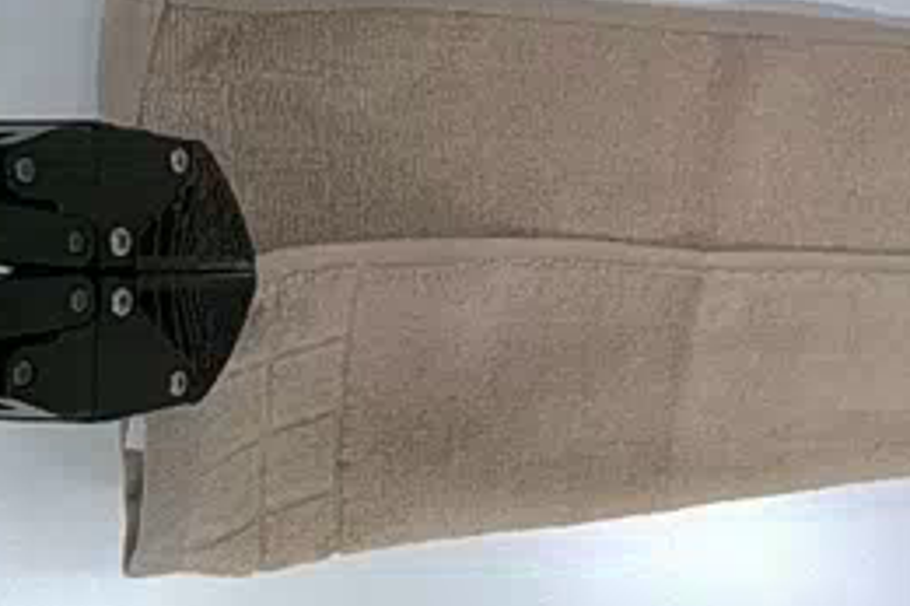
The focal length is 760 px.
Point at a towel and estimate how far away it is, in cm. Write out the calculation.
Position in the image: (544, 376)
Edge pixels: (670, 8), (670, 506)
Size in pixels = 506 - 8 = 498 px
Real size ≈ 21.5 cm
Distance = focal length × real size / size in pixels = 760 × 21.5 / 498 = 32.8 cm
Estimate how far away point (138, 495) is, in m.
0.26
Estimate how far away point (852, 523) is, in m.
0.39
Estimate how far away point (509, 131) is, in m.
0.28
